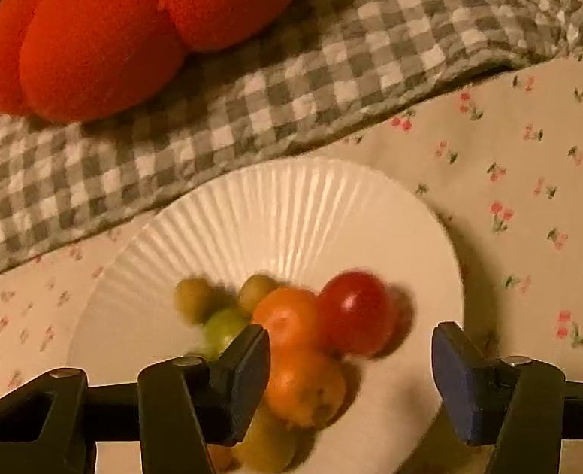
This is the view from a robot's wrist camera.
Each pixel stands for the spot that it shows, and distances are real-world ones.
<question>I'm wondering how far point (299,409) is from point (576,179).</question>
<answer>19.0 centimetres</answer>
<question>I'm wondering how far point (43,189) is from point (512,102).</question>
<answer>35.1 centimetres</answer>
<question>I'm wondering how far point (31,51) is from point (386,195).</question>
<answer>27.5 centimetres</answer>
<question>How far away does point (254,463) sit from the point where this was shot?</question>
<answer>21.9 centimetres</answer>
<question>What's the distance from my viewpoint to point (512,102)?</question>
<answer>31.2 centimetres</answer>
